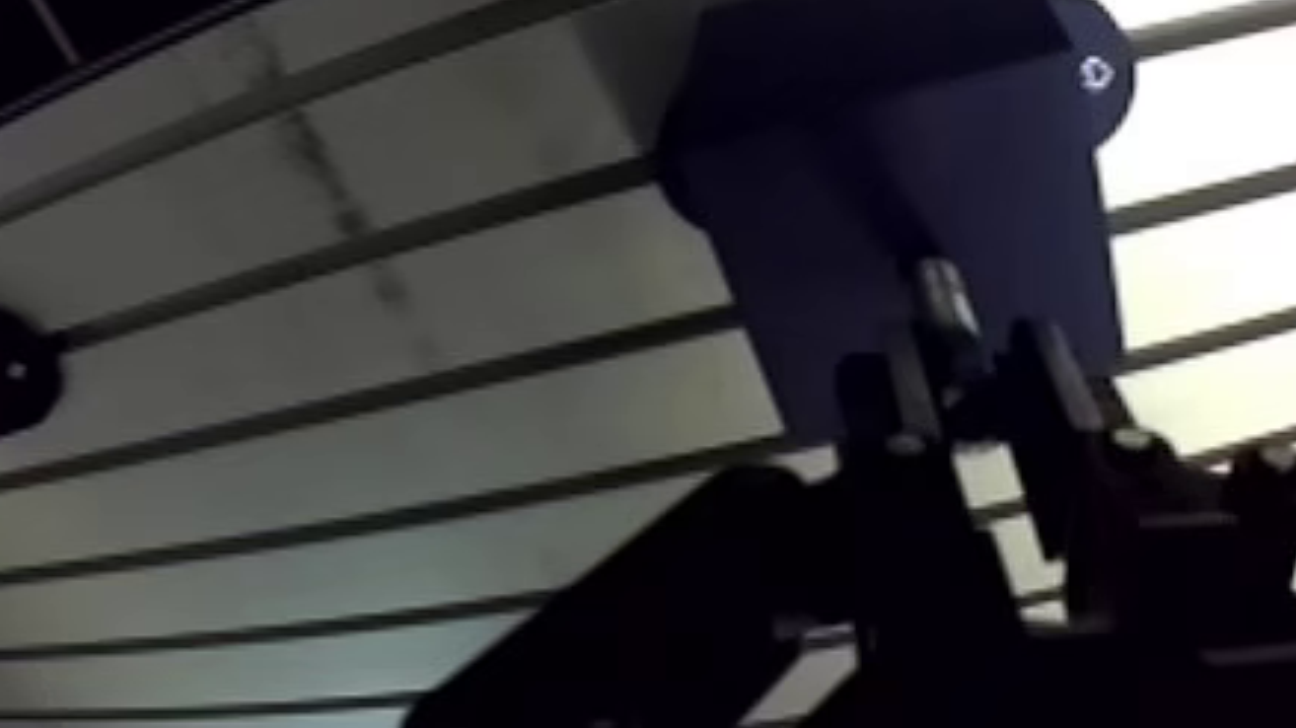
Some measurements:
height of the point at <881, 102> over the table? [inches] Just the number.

2.7

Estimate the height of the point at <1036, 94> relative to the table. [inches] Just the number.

2.7

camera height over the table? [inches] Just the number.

9.8

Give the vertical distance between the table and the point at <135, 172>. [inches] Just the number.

0.0

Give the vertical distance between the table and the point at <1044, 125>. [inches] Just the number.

2.8

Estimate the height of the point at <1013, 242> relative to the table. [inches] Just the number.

2.8

